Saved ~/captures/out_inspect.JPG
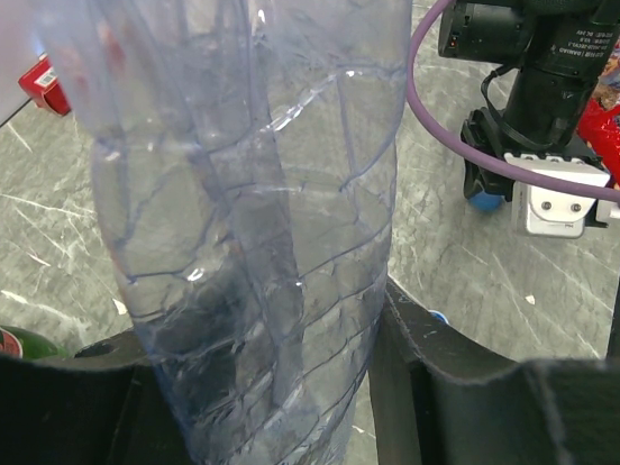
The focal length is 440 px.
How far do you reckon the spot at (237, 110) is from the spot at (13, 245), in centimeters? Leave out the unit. 50
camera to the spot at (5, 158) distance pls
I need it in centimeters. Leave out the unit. 52
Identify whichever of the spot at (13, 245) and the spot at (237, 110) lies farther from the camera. spot at (13, 245)
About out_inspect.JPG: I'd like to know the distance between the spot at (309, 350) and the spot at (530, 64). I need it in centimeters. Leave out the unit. 30
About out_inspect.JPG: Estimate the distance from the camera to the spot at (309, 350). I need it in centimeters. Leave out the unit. 9
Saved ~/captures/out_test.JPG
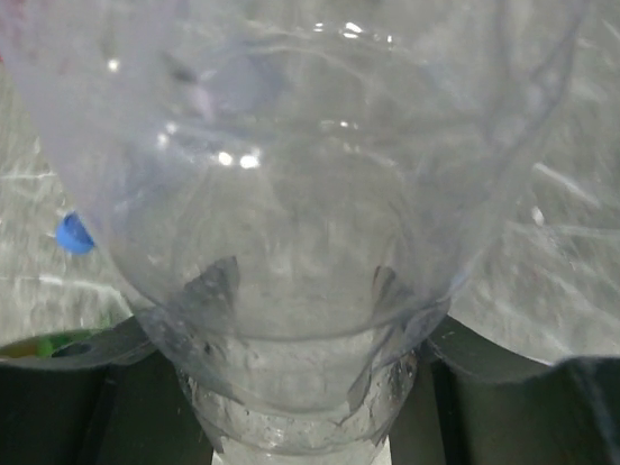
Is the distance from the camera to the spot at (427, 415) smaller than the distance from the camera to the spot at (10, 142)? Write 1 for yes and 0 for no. 1
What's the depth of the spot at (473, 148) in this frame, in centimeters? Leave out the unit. 28
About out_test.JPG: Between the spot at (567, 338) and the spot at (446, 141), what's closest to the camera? spot at (567, 338)
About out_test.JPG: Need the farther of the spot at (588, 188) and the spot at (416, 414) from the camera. spot at (588, 188)
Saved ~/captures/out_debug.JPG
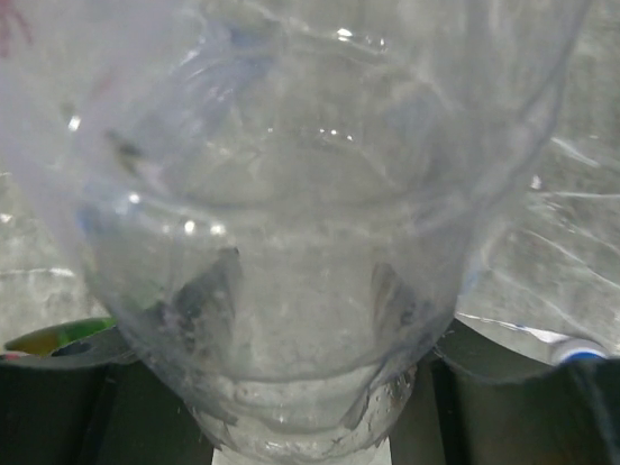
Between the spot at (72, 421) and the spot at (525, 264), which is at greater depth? spot at (525, 264)
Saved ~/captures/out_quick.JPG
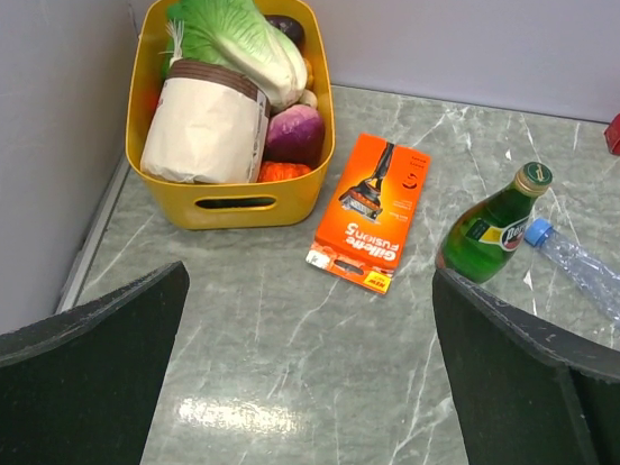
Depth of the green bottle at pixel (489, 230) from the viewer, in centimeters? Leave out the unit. 41
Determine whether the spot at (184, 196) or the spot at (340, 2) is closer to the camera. spot at (184, 196)
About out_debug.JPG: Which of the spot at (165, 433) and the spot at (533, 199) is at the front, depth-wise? spot at (165, 433)
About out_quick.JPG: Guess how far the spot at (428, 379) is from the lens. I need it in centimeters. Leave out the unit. 46
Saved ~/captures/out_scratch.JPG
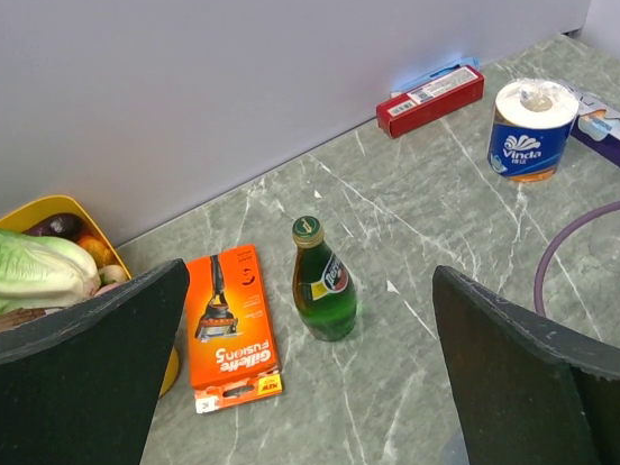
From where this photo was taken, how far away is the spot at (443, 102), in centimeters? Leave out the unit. 72
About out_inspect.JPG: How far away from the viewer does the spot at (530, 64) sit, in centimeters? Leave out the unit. 30
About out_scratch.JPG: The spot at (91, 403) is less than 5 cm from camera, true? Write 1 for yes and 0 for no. 0
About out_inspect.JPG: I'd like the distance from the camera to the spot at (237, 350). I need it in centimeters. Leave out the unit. 8
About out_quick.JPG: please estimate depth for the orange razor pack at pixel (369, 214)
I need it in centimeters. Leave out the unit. 53
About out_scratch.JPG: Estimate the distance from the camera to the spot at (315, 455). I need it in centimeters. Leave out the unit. 46
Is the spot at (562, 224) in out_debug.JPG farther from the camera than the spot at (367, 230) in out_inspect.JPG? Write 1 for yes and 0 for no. 1
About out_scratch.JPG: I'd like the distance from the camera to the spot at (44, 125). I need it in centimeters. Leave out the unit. 53
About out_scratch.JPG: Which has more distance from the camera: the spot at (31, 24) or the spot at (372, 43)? spot at (372, 43)
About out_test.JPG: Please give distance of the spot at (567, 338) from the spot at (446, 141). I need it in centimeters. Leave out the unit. 14
